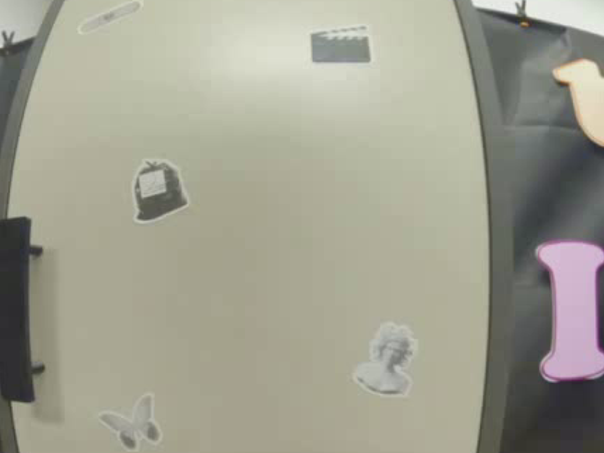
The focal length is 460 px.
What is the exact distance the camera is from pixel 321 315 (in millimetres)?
279

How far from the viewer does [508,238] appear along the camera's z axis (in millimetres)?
276

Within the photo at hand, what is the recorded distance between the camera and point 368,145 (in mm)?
298

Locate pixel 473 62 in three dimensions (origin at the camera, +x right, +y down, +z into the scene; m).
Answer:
(0.125, -0.148, 0.305)

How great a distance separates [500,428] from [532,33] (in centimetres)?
103.0

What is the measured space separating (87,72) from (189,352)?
0.278 m

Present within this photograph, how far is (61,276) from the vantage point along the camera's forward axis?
0.302 metres

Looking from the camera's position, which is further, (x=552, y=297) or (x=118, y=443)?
(x=552, y=297)

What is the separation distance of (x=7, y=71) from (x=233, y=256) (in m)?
1.151

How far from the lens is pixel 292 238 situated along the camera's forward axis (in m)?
0.290

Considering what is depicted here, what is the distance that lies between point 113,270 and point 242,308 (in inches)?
3.93

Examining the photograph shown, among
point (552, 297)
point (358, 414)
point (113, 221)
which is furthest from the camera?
point (552, 297)

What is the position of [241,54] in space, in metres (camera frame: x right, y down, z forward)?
(-0.044, -0.153, 0.322)

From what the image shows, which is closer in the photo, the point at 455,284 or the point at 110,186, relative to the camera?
the point at 455,284

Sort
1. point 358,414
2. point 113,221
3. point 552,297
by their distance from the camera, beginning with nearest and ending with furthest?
point 358,414
point 113,221
point 552,297

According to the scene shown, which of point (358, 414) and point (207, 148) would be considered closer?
point (358, 414)

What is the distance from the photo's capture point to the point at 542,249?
0.755 metres

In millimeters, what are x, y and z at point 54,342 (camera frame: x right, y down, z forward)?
(-188, 89, 292)

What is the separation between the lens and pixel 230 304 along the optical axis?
0.936 feet

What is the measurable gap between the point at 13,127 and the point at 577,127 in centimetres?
95.5

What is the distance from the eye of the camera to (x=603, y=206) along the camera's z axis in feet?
2.490

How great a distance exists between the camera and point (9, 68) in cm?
98.1

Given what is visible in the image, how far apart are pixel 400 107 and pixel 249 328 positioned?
7.85 inches
